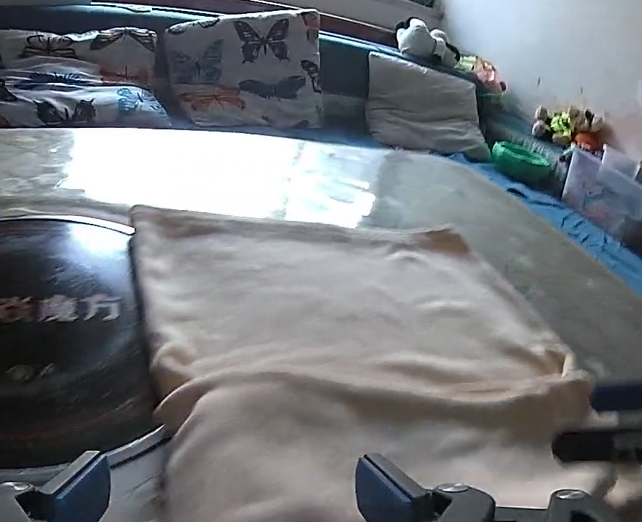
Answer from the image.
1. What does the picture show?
A beige cloth lies on a shiny table beside a round black object, with dark gripper parts in front and a couch with cushions and stuffed toys behind.
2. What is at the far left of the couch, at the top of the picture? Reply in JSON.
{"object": "cushion with butterfly print"}
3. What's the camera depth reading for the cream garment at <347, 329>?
approximately 0.31 m
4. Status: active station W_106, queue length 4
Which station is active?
Station W_106
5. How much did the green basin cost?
The photo can't tell me its price.
